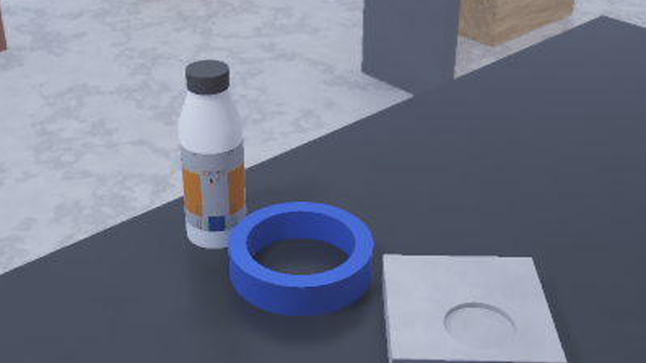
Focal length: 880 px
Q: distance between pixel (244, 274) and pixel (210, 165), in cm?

About 8.1 centimetres

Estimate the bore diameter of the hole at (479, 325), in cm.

About 4.3 centimetres

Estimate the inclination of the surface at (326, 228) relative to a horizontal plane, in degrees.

About 90°

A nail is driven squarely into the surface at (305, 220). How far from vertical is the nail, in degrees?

About 89°

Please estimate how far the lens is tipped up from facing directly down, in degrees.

About 58°

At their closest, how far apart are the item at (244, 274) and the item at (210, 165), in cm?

About 0.6 centimetres

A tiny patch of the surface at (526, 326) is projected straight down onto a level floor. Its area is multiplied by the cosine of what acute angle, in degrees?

About 0°

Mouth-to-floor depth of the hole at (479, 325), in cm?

About 0.4 centimetres

